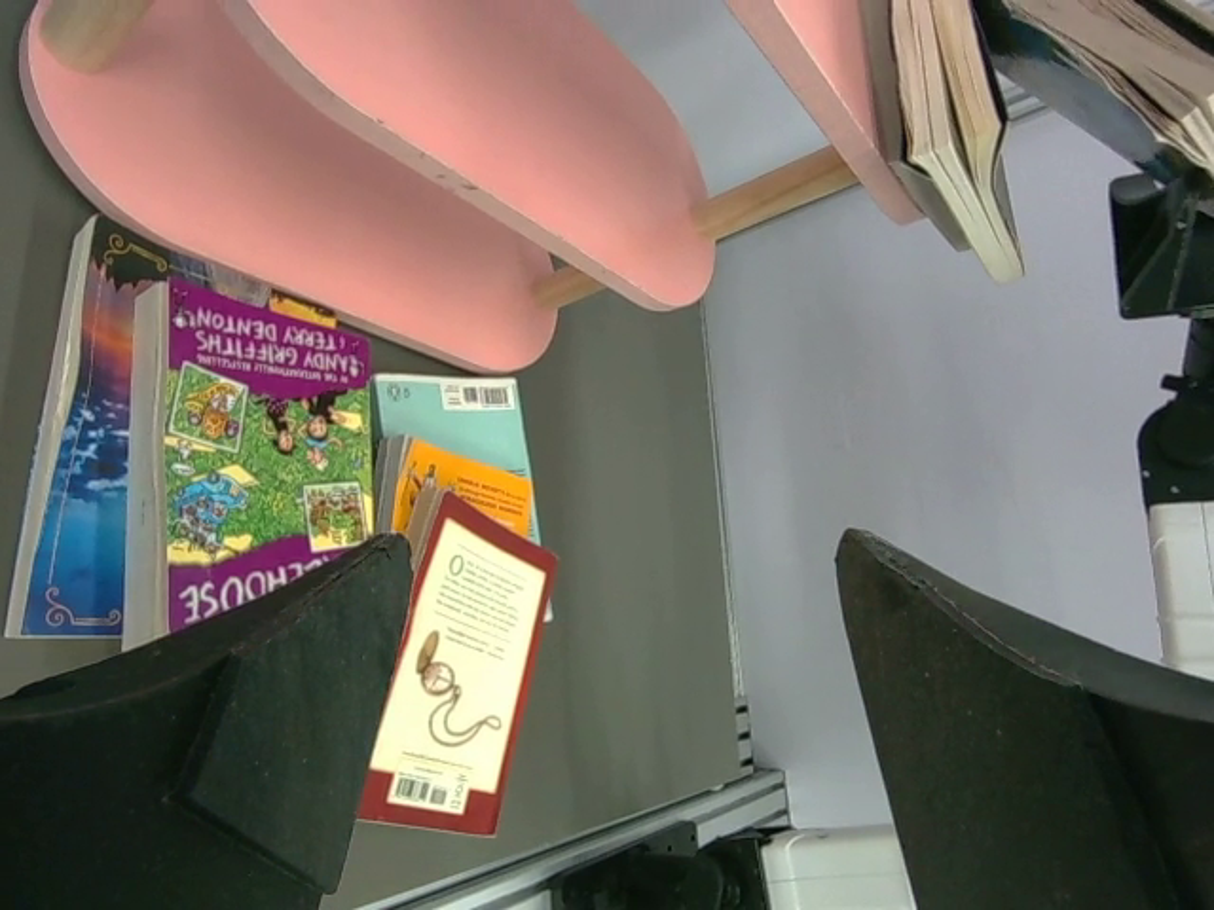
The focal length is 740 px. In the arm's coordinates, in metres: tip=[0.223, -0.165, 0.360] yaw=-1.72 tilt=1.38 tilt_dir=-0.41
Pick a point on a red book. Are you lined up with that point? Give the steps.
Red book: pixel (482, 579)
Spot straight below the gripper: (56, 657)
Error right in the picture ≈ 0.222 m
Error up in the picture ≈ 0.071 m
Picture right, in the arm's axes = (cos(yaw), sin(yaw)) = (cos(-1.72), sin(-1.72)) = (-0.149, -0.989)
Picture up, in the arm's axes = (-sin(yaw), cos(yaw)) = (0.989, -0.149)
Move = error right × picture right + error up × picture up = 0.222 × (-0.149, -0.989) + 0.071 × (0.989, -0.149) = (0.037, -0.230) m
Target = tip + move = (0.223, -0.165) + (0.037, -0.230) = (0.260, -0.395) m
Length of the move = √(0.037² + (-0.230)²) = 0.233 m
Lined up (within 0.02 m)? 0.233 ≥ 0.02, so no
